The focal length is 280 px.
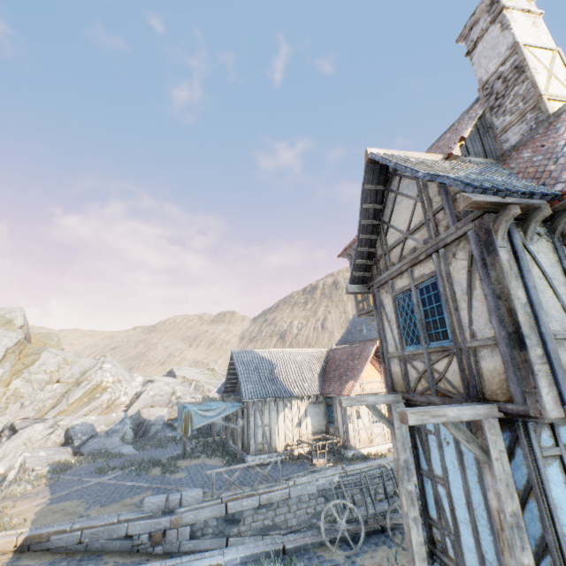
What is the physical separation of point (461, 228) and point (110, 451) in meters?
24.1

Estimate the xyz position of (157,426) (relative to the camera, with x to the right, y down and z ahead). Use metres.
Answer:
(-11.19, 12.85, 25.30)

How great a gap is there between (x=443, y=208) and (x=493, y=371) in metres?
3.04

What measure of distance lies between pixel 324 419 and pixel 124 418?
55.1 ft

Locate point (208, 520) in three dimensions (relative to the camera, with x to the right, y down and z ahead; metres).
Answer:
(-2.84, 9.02, 10.75)

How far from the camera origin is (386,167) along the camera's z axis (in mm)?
7406

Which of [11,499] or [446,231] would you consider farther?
[11,499]

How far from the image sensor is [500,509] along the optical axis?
391 centimetres

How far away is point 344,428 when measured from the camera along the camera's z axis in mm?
16578

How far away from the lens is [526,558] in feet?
12.2

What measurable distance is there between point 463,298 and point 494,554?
4.14 meters

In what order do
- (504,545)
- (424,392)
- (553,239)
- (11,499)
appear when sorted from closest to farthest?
(504,545), (553,239), (424,392), (11,499)

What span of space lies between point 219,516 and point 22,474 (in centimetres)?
1330

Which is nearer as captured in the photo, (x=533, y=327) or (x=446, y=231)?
(x=533, y=327)

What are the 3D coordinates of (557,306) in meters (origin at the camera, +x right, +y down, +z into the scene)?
(4.05, 0.35, 4.17)

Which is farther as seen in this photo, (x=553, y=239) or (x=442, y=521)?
(x=442, y=521)

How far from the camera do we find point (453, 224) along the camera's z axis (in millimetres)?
5207

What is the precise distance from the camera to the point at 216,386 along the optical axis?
35.3 meters

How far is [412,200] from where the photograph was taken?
254 inches

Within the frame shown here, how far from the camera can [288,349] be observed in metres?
21.0

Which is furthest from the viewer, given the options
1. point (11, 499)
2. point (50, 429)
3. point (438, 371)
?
point (50, 429)

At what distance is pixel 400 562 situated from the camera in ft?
23.7

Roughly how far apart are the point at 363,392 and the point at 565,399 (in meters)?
14.6
